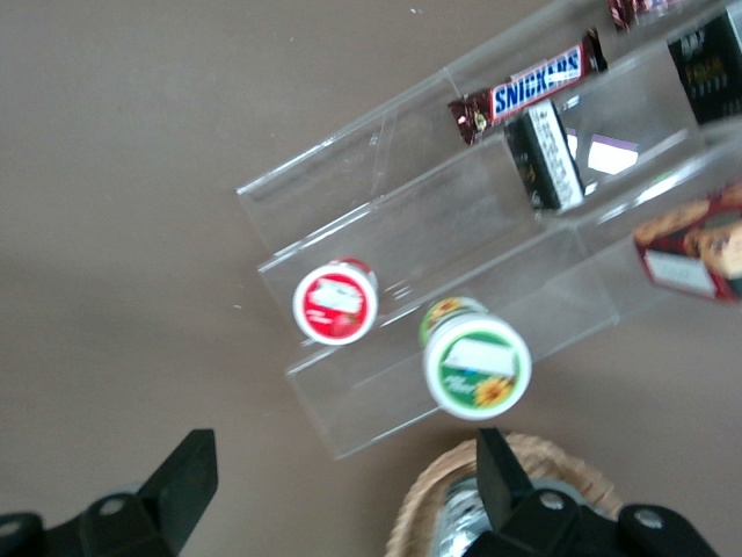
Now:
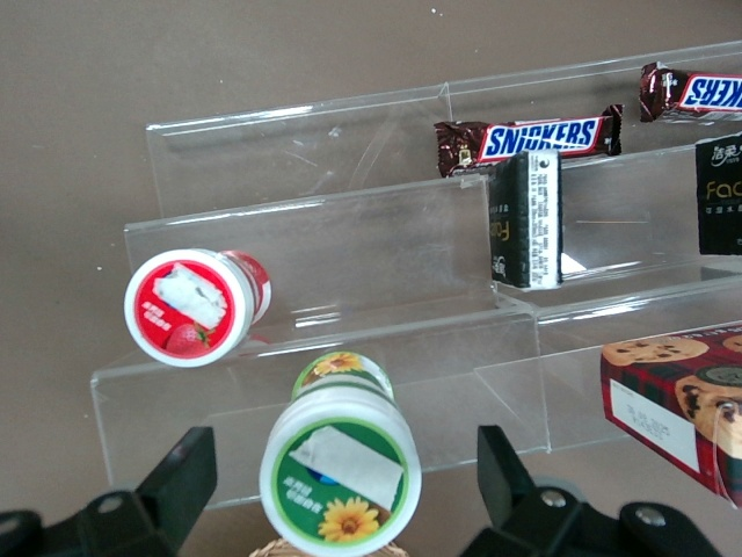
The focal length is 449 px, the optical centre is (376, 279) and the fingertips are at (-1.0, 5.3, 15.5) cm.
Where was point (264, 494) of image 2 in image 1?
[437, 391]
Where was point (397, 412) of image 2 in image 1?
[498, 319]
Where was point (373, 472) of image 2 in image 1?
[497, 357]
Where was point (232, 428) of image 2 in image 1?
[390, 375]
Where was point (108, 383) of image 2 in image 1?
[302, 370]
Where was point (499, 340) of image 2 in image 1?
[553, 254]
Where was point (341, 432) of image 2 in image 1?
[469, 340]
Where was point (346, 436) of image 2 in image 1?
[473, 342]
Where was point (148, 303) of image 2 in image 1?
[312, 310]
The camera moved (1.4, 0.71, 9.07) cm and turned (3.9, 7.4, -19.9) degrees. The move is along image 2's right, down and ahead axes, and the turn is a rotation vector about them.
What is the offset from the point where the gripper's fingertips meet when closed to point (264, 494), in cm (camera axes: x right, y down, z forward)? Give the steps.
Same point in image 1: (437, 391)
Lens distortion: small
Without the rotation = (437, 391) rotated by (-3.9, -7.4, 19.9) degrees = (333, 427)
Shift in x = 333 − 264 = 69 px
Pixels from centre = 333 − 376 = -43 px
Depth = (focal length × move right − pixels from centre × move ahead) ÷ shift = (449 × 1.4 − (-43) × 9.07) ÷ 69 = (628.6 − (-390.01)) ÷ 69 = 1018.61 ÷ 69 = 14.8 cm
Right of the camera = (x − centre x) × depth ÷ focal length = (264 − 376) × 14.8 ÷ 449 = -3.7 cm
Down from the camera = (y − centre y) × depth ÷ focal length = (494 − 279) × 14.8 ÷ 449 = 7.1 cm
From the fingertips = (right, down, depth) − fingertips = (-3.7, 7.1, 14.8) − (-1.0, 5.3, 15.5) = (-2.7, 1.8, -0.7) cm
Would the fingertips close on that exact spot? maybe
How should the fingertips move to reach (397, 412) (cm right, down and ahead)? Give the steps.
Same point in image 1: (498, 319)
Lens distortion: small
Without the rotation = (498, 319) rotated by (-3.9, -7.4, 19.9) degrees = (414, 377)
Shift in y = 377 − 412 = -35 px
Pixels from centre = 377 − 279 = 98 px
Depth = (focal length × move down − pixels from centre × move ahead) ÷ shift = (449 × 0.71 − 98 × 9.07) ÷ (-35) = (318.79 − 888.86) ÷ (-35) = -570.07 ÷ (-35) = 16.3 cm
Right of the camera = (x − centre x) × depth ÷ focal length = (397 − 376) × 16.3 ÷ 449 = 0.8 cm
Down from the camera = (y − centre y) × depth ÷ focal length = (412 − 279) × 16.3 ÷ 449 = 4.8 cm
From the fingertips = (right, down, depth) − fingertips = (0.8, 4.8, 16.3) − (-1.0, 5.3, 15.5) = (1.8, -0.5, 0.8) cm
Would the fingertips close on that exact spot? maybe
